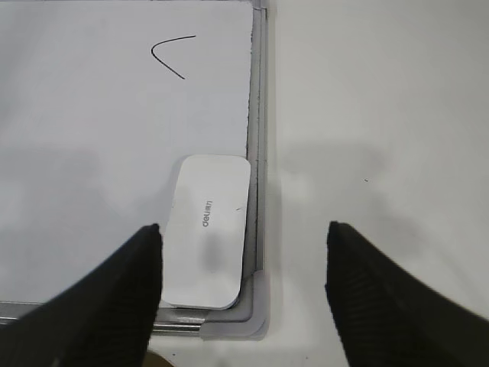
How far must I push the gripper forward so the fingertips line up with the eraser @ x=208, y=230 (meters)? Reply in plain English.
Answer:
Depth-wise, along the approach, the eraser @ x=208, y=230 lies in front of the fingers by 0.146 m.
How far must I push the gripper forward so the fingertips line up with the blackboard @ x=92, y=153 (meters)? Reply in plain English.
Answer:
Depth-wise, along the approach, the blackboard @ x=92, y=153 lies in front of the fingers by 0.254 m.
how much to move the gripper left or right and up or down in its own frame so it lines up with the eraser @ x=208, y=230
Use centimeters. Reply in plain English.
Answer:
The alignment correction needed for the eraser @ x=208, y=230 in the end effector's frame is 2.4 cm to the left and 9.0 cm down.
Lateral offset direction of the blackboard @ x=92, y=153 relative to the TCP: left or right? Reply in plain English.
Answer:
Horizontally, the blackboard @ x=92, y=153 is offset from the gripper to the left.
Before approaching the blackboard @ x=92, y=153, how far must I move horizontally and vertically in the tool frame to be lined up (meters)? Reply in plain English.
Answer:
To center the blackboard @ x=92, y=153 on the tool axis, the gripper moves 0.145 m to the left and 0.068 m down.
